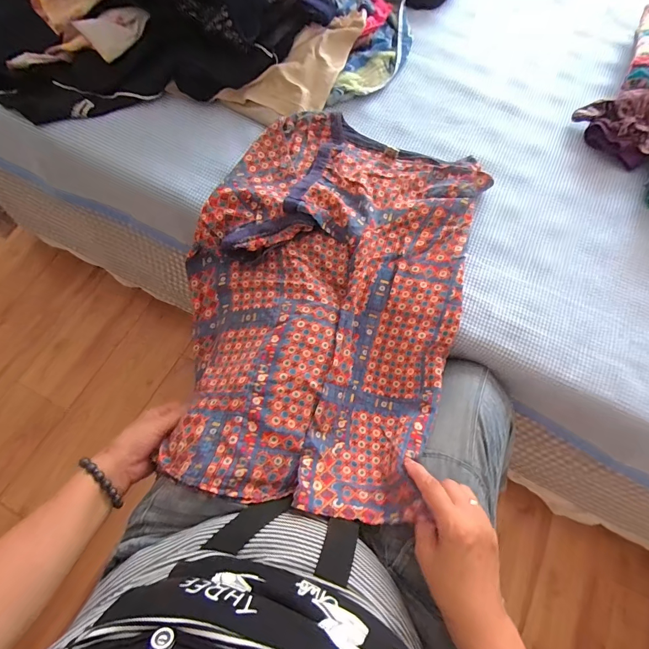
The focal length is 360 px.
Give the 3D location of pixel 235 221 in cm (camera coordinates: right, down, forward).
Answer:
(-12.4, -14.4, 49.8)

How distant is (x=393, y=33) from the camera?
2.053ft

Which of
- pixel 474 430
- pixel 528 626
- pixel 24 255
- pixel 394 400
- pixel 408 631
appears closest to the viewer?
pixel 408 631

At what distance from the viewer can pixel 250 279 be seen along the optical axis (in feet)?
1.61

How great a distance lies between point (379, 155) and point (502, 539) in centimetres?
85.2

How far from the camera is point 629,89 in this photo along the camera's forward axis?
595 millimetres

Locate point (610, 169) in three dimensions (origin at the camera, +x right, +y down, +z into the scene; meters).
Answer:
(0.453, -0.245, 0.565)

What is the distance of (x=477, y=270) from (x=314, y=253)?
0.769 feet

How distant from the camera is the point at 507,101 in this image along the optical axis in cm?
61.6

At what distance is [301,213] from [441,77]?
0.38m

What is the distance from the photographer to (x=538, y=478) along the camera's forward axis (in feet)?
2.13

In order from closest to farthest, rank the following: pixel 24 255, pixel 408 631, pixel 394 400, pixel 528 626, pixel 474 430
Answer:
pixel 408 631 → pixel 474 430 → pixel 394 400 → pixel 528 626 → pixel 24 255

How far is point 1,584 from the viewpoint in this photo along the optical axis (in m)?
0.34

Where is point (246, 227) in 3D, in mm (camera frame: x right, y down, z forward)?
(-107, -133, 491)

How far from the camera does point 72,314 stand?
97.2 cm

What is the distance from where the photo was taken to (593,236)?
1.739ft

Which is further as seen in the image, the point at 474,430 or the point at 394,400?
the point at 394,400

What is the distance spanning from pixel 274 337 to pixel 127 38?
0.49m

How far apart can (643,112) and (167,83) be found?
2.467ft

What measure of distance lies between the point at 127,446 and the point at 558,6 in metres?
1.10

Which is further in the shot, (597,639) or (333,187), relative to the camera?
(597,639)

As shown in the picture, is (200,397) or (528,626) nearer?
(200,397)

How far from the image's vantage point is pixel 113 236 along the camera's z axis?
68.9cm
